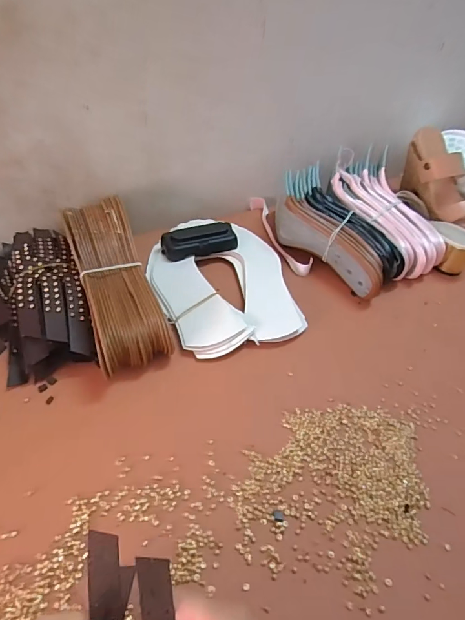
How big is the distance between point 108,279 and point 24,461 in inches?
8.08

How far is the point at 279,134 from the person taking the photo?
2.126ft

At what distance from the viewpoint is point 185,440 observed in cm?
40.6

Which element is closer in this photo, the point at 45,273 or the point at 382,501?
the point at 382,501

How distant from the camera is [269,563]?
33.8cm

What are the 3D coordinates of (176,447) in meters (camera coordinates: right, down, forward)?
(-0.055, 0.134, 0.400)

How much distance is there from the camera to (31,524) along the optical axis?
345mm

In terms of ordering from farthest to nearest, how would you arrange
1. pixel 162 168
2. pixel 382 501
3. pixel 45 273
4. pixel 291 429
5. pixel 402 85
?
pixel 402 85 → pixel 162 168 → pixel 45 273 → pixel 291 429 → pixel 382 501

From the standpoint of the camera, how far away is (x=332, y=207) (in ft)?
1.921

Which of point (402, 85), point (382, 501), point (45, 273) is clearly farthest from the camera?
point (402, 85)

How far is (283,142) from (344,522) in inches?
21.53

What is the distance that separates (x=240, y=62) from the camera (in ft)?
1.793

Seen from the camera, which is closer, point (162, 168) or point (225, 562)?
point (225, 562)

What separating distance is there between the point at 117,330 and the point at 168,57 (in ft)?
1.112

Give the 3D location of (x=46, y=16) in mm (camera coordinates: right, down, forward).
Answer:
(-192, -302, 422)

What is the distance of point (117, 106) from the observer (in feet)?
1.659

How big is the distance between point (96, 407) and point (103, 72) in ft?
1.250

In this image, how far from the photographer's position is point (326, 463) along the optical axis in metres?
0.399

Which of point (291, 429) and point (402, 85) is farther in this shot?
point (402, 85)

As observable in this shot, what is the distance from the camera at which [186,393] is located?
0.445 metres

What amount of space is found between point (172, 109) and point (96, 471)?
1.478 ft

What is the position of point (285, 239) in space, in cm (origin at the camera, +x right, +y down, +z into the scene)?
(8.0, -10.5, 61.4)

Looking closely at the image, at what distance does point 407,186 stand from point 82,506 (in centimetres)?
71.6
